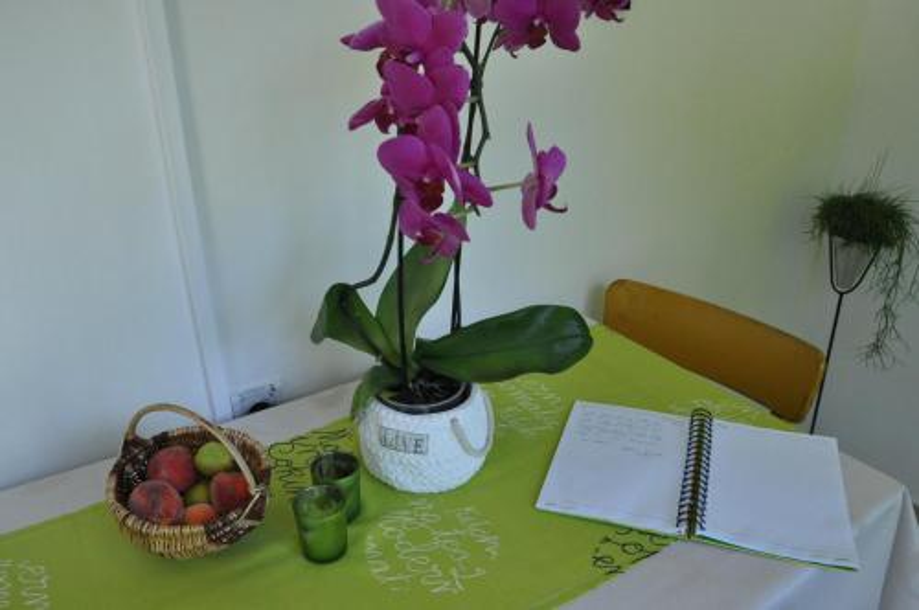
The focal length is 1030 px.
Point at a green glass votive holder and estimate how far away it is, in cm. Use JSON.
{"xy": [322, 522], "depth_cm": 97.7}
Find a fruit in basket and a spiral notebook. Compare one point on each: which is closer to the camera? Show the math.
Fruit in basket: at (157, 504), depth ~ 97.1 cm
Spiral notebook: at (703, 484), depth ~ 108.2 cm
Compare the depths: 97.1 < 108.2
Closer: fruit in basket
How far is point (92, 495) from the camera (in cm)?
109.9
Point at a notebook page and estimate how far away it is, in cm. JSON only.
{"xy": [778, 495], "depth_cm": 106.8}
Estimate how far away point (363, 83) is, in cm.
124.0
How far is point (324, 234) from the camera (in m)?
1.274
